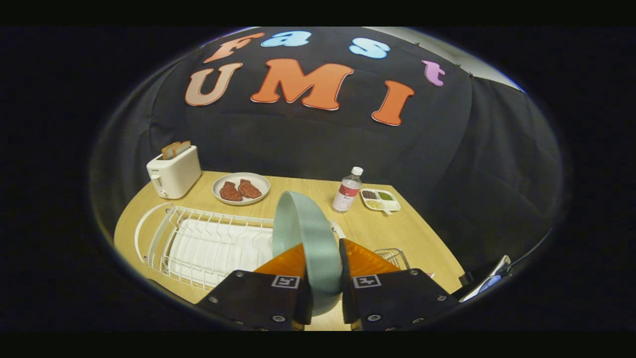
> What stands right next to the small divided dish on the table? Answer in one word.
Bottle
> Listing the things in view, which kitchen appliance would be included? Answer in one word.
Toaster
> From the camera's point of view, is the dish rack at pixel 199,243 more than 12 cm away?
Yes.
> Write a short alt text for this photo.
A gripper holds a pale green plate over a wooden table with a white dish rack.
> If I'm looking through this camera, how far away is the point at 413,166? Tell me briefly.
About 74.9 cm from the camera.
